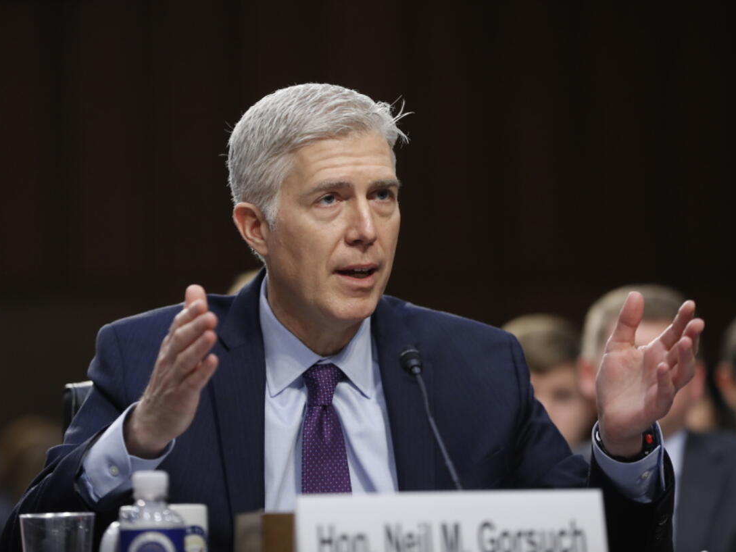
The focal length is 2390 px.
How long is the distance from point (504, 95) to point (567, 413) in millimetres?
9342

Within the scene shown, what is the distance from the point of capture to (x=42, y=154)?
60.6 ft

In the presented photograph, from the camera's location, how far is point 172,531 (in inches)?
125

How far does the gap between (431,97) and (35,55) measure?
309cm

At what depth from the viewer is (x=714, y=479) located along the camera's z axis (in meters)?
8.37

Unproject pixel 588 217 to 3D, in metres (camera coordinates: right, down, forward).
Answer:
(1.70, -0.45, 18.43)

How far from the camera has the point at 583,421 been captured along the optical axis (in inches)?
386

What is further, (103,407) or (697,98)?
(697,98)

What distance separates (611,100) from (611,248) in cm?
117

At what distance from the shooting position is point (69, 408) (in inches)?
208

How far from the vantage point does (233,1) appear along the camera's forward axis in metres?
18.5

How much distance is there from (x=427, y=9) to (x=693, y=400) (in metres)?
10.1

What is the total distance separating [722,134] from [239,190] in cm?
1369

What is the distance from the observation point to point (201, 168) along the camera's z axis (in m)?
18.2

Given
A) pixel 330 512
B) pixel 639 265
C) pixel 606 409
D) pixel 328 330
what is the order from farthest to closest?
pixel 639 265
pixel 328 330
pixel 606 409
pixel 330 512

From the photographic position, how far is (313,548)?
3.03 meters

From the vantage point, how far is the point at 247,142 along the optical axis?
16.9 feet

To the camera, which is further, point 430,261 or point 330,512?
point 430,261

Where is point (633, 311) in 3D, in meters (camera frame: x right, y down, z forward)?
(0.47, 0.06, 4.25)

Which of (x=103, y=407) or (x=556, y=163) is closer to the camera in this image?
(x=103, y=407)

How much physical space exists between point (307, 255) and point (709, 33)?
14.2 metres

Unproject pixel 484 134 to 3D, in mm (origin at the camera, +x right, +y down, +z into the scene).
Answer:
(901, -1095, 18552)

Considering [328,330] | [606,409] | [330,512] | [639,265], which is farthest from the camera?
[639,265]
